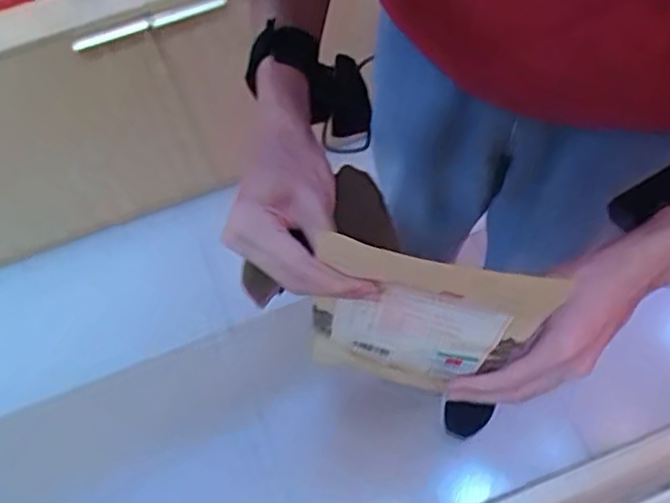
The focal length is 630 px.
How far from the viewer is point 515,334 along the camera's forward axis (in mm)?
394

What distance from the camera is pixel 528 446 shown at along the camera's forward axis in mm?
1971

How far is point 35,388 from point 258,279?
1.59 meters

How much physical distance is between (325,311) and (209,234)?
5.336 ft

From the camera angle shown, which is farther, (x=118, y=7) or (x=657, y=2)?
(x=118, y=7)

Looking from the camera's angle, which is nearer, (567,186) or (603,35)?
(603,35)

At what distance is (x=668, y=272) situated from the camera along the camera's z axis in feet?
1.45

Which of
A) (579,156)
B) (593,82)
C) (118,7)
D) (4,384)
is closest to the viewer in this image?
(593,82)

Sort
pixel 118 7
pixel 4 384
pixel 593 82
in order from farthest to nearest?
pixel 4 384 > pixel 118 7 > pixel 593 82

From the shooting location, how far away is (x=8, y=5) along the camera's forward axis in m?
0.96

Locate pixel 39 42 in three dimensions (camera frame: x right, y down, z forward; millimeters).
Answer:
(-473, -334, 1004)

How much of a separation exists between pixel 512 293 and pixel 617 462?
105.9 centimetres

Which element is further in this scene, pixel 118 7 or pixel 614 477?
pixel 614 477

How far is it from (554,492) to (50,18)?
1.22 meters

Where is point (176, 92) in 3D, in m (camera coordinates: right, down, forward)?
(-0.299, -0.299, 1.180)

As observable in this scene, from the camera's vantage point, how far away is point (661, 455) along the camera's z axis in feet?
3.92

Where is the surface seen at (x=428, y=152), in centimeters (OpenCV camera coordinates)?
(10.2, -10.8, 68.9)

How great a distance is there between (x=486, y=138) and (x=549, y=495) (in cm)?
83.3

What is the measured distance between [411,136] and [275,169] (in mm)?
325

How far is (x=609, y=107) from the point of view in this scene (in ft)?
1.63

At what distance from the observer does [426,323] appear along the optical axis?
0.41 meters

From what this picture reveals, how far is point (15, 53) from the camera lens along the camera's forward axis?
3.316 feet

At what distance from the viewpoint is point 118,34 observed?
3.247ft
